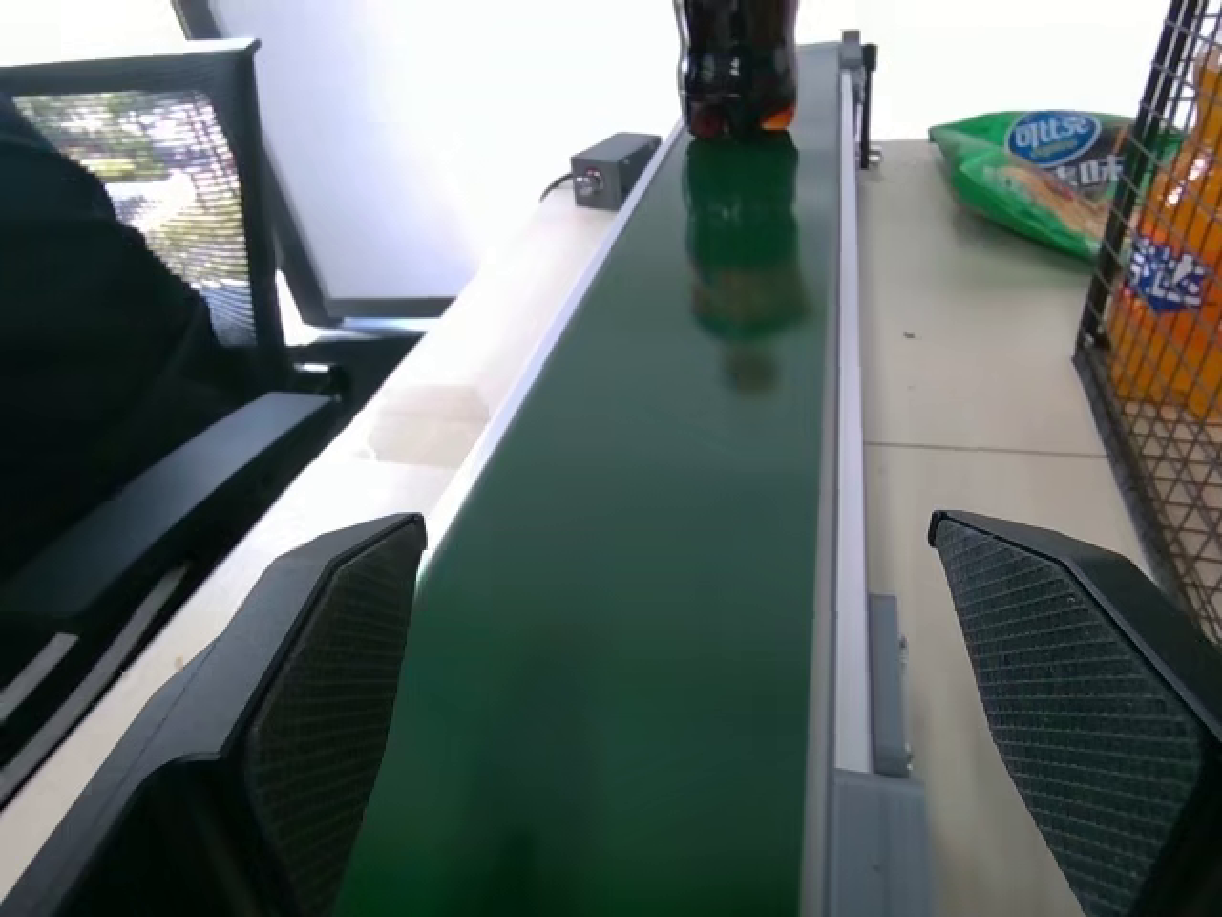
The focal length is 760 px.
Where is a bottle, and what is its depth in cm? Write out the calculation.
Location: (736, 42)
Edge pixels: (678, 69), (795, 69)
Apparent span = 795 - 678 = 117 px
True span: about 5.9 cm
Distance from the camera = focal length * true span / apparent span = 760 * 5.9 / 117 = 38.3 cm
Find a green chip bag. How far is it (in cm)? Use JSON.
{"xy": [1037, 170], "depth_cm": 39.3}
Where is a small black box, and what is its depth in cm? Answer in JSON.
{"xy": [608, 170], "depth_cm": 52.2}
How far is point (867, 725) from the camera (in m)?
0.121
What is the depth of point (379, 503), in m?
0.303
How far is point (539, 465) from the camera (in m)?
0.176
